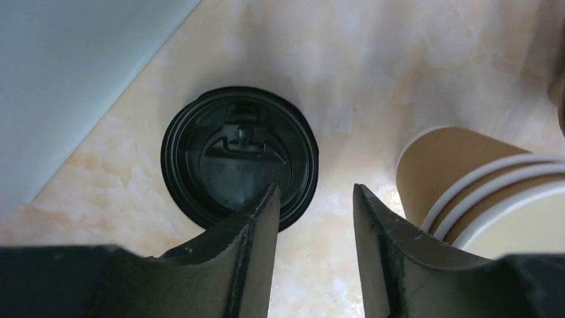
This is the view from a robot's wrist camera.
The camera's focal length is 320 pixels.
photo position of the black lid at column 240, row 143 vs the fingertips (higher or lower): higher
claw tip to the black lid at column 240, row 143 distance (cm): 7
